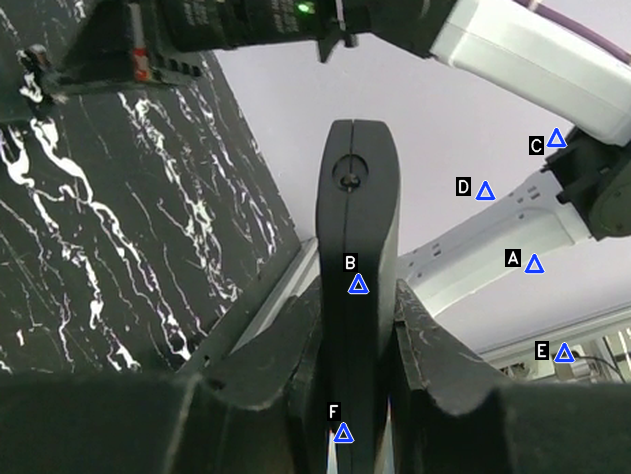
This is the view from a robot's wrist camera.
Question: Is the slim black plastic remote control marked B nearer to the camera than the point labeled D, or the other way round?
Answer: the slim black plastic remote control marked B

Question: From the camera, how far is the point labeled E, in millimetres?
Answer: Looks like 999 millimetres.

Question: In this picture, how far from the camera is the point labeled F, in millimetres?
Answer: About 105 millimetres from the camera.

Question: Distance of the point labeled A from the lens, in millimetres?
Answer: Around 824 millimetres.

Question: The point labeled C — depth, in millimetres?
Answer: Its depth is about 755 millimetres.

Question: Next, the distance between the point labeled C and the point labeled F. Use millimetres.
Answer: About 762 millimetres.

